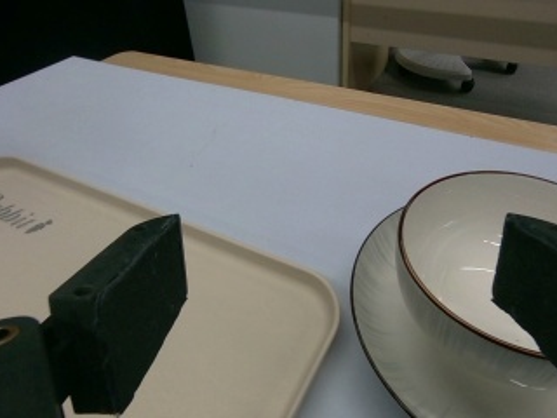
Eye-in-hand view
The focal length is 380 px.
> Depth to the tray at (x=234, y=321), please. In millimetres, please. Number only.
231
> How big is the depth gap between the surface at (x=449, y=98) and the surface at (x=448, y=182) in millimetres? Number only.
1410
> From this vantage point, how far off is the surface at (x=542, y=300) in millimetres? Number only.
80
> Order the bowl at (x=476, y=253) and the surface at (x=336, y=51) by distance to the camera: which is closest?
bowl at (x=476, y=253)
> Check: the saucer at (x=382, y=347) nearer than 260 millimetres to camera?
Yes
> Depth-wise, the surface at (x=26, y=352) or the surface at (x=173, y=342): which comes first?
surface at (x=26, y=352)
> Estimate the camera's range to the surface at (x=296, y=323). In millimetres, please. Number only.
226
